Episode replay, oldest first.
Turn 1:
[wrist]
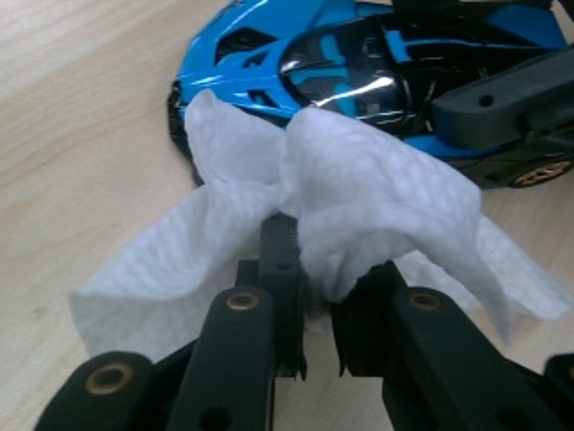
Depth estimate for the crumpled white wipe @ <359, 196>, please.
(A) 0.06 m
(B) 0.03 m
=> (A)
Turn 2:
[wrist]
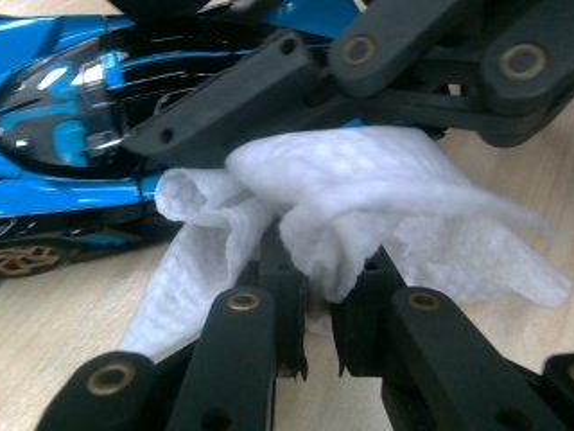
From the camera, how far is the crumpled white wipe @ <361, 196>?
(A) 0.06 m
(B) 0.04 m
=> (A)
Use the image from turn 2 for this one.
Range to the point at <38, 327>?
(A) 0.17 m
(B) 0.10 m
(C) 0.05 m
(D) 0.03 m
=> (B)
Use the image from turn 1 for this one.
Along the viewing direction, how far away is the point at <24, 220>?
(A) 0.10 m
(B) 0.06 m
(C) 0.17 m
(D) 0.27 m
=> (A)
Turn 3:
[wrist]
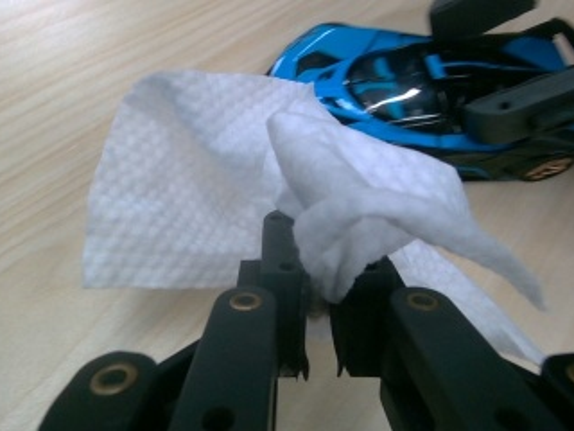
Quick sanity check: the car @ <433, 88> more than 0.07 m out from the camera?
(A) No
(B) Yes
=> (B)
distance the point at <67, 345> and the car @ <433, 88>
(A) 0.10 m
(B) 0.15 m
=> (B)
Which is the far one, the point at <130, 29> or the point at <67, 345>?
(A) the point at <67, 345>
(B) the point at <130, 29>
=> (B)
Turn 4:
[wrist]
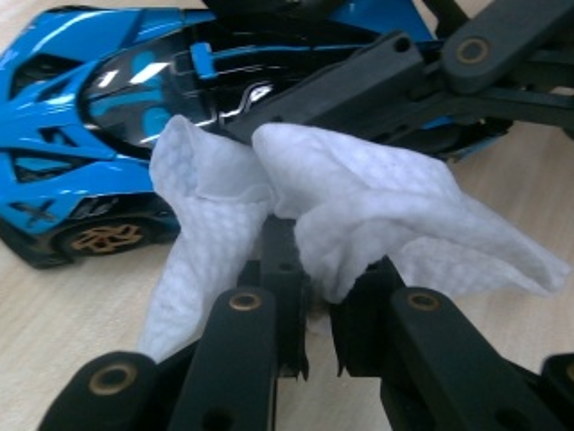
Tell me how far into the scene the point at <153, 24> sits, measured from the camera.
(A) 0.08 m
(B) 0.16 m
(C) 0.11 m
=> (C)
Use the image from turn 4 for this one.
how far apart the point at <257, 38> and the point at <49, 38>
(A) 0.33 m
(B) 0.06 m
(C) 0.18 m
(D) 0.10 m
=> (B)
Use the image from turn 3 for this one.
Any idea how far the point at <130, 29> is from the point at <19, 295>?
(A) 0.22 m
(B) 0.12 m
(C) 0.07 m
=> (B)
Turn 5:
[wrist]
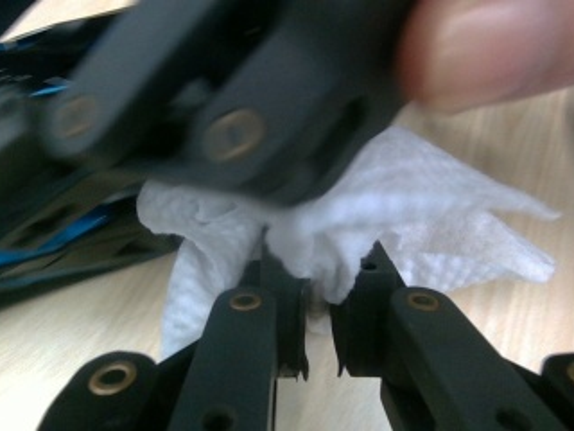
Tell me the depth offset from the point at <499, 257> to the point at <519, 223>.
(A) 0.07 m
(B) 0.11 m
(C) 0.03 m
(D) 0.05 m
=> (C)
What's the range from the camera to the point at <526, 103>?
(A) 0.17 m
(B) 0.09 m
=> (A)
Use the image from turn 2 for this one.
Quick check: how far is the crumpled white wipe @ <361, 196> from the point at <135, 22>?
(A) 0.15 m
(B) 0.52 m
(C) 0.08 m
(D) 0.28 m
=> (C)
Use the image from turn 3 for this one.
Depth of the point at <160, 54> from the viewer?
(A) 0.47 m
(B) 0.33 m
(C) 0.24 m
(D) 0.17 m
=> (D)
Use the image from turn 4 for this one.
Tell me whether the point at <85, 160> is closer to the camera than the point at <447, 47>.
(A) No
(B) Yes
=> (A)
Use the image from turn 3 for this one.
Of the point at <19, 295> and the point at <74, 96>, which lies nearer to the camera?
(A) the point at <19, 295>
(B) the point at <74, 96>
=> (A)
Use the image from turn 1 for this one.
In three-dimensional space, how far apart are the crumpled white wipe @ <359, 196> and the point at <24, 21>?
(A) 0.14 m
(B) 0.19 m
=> (A)
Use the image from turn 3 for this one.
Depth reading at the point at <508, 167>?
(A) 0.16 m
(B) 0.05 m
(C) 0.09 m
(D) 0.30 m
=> (A)
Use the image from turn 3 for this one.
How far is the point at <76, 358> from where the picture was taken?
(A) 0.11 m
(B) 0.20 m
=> (A)
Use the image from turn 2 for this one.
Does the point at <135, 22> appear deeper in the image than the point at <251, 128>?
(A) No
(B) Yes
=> (B)
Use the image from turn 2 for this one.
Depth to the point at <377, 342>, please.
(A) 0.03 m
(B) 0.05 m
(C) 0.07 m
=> (C)
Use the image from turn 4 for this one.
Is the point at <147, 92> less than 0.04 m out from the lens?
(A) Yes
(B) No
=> (B)
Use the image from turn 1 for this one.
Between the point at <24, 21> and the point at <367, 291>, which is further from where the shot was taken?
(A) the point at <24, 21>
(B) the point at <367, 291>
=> (A)
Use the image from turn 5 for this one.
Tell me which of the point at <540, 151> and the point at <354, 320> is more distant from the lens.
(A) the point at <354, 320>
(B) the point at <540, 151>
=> (B)
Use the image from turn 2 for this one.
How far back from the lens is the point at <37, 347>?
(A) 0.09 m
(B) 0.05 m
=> (A)
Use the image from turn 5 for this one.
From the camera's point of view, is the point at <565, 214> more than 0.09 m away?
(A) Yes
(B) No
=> (A)
